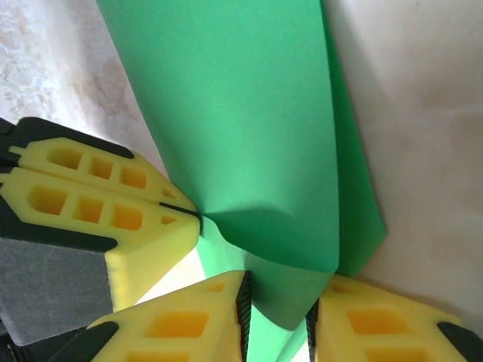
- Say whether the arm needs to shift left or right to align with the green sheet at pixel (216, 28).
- Left
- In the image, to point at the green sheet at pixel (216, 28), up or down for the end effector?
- Up
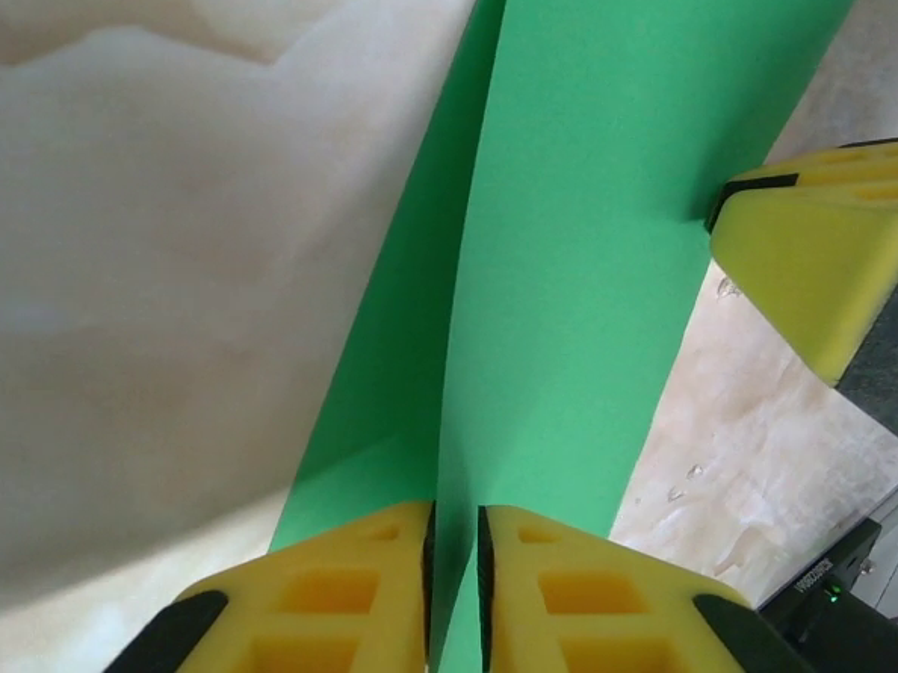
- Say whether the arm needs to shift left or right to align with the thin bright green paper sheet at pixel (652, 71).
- Right
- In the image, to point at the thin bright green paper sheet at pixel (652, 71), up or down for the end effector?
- Up
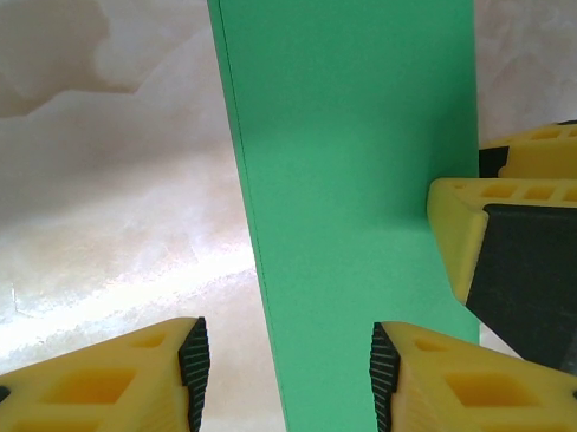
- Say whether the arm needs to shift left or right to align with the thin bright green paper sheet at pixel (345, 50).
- Right
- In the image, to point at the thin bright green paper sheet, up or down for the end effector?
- Up
